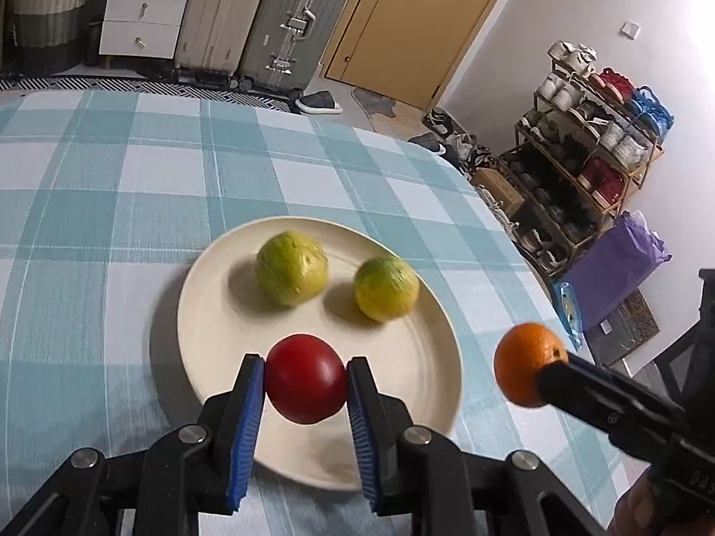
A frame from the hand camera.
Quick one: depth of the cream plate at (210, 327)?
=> It's roughly 21.3 centimetres from the lens.
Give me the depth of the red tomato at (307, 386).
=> 11.2 centimetres from the camera.
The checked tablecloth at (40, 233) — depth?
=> 21.1 centimetres or so.
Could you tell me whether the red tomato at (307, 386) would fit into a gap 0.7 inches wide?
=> no
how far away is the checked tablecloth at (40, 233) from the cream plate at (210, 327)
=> It comes to 15.0 centimetres.
